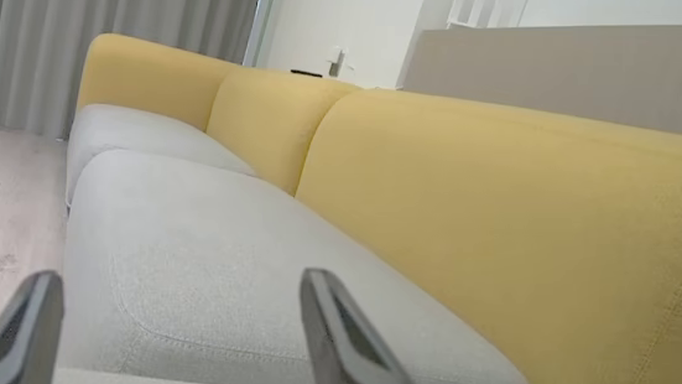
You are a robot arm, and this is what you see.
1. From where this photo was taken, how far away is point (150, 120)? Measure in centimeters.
~237.1cm
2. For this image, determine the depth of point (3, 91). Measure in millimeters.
~3113mm
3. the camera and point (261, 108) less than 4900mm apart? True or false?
true
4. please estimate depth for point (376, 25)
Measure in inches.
~87.9in
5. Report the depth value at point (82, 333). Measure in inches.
~25.1in
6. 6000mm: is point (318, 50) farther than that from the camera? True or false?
false
